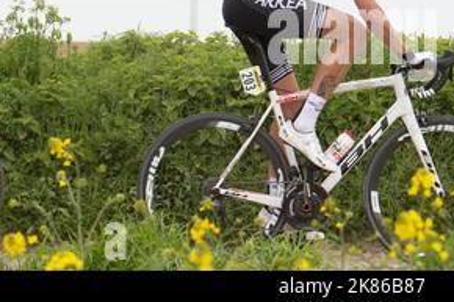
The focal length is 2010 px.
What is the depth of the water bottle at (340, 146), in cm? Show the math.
Endpoints: (352, 133), (330, 157)
Actual size ≈ 23.5 cm
Size in pixels = √((352 − 330)² + (157 − 133)²) = 33 px
Distance from the camera = focal length × actual size / size in pixels = 2010 × 23.5 / 33 = 1431.4 cm
